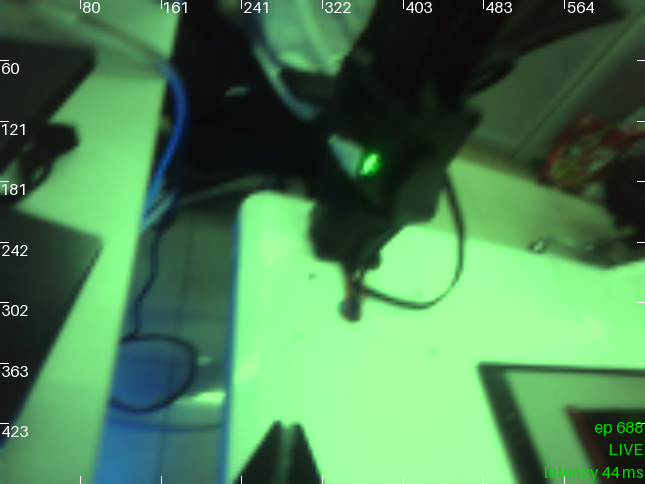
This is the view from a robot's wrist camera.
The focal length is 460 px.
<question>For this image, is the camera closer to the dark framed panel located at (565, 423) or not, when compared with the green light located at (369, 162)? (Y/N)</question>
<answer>N.</answer>
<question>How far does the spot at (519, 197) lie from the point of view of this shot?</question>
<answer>I'd say 2.25m.</answer>
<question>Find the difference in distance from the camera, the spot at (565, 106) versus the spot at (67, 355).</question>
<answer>Roughly 2.01m farther from the camera.</answer>
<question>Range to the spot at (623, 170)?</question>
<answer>About 1.77m from the camera.</answer>
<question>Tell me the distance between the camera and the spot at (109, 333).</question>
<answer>About 0.25m from the camera.</answer>
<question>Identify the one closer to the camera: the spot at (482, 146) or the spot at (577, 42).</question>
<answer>the spot at (577, 42)</answer>
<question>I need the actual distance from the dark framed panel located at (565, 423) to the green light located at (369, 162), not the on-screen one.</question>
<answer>Approximately 0.24m.</answer>
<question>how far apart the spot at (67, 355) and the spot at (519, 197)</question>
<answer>About 2.29m, straight-line.</answer>
